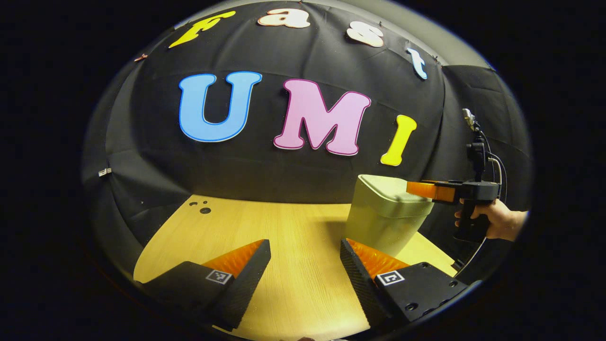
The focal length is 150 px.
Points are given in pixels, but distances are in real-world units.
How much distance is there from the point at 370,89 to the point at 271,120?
0.411 meters

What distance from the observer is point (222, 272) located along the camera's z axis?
0.068 meters

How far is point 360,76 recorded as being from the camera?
44.3 cm

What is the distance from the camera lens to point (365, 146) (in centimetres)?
57.2

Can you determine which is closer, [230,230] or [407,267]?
[407,267]

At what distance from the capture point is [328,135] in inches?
21.22

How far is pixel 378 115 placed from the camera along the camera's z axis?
51.4 cm

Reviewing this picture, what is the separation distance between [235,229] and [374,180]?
512 millimetres

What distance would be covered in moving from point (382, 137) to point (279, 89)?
462mm

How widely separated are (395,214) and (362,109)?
437mm

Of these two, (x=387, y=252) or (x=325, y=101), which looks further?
(x=325, y=101)

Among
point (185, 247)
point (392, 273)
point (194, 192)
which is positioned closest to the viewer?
point (392, 273)

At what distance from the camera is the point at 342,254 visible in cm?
13.7

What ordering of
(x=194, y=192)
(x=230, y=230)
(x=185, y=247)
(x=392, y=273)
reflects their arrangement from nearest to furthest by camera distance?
(x=392, y=273) → (x=185, y=247) → (x=230, y=230) → (x=194, y=192)

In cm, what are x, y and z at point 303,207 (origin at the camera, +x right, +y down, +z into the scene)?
(-0.1, 17.9, 72.2)

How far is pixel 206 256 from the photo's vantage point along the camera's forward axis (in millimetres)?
324

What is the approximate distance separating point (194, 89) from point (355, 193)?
68.5 centimetres

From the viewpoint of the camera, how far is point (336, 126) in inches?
20.62

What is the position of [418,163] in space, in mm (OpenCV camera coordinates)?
(638, -70, 665)

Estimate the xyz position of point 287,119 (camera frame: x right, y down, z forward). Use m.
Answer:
(-0.054, -0.215, 0.488)

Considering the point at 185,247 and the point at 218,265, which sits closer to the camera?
the point at 218,265

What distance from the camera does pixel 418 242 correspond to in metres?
0.461

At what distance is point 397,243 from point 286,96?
25.07 inches
